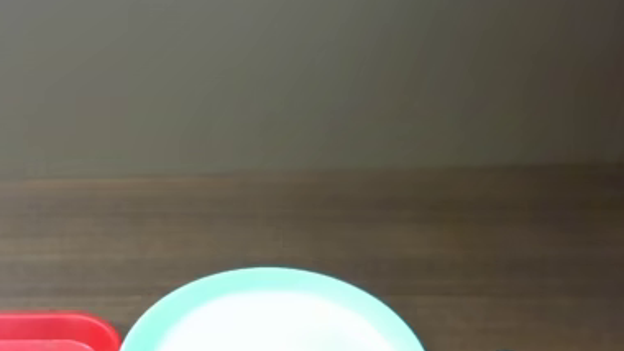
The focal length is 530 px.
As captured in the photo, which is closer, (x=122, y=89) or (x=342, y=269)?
(x=342, y=269)

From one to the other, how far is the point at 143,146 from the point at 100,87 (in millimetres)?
82

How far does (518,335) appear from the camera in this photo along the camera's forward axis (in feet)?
1.311

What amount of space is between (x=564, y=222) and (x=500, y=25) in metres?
0.218

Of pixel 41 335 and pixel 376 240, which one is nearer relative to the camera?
pixel 41 335

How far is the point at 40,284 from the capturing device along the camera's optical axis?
39.9 cm

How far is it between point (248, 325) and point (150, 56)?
322 mm

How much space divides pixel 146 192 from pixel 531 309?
1.233 ft

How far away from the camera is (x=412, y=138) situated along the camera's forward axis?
652mm

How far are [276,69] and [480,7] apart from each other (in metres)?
0.225

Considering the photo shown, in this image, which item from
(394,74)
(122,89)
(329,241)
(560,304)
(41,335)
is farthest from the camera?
(394,74)

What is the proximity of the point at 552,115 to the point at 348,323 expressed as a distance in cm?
43.3

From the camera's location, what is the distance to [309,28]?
22.47 inches

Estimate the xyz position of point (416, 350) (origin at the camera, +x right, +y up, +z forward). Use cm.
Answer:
(6.1, -10.4, 33.0)

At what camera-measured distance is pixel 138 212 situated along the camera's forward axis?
0.522 meters

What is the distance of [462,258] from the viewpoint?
0.488 m

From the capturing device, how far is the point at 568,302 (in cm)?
44.3

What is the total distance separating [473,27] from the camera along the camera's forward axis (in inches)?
23.92

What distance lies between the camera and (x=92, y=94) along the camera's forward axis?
0.554 m

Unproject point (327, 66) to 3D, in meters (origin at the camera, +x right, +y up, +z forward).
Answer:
(0.015, 0.119, 0.593)

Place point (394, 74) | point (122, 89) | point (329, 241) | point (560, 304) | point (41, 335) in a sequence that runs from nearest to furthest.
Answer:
point (41, 335) < point (560, 304) < point (329, 241) < point (122, 89) < point (394, 74)

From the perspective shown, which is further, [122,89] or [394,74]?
[394,74]

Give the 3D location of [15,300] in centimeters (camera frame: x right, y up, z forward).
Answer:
(-22.7, -9.7, 37.9)
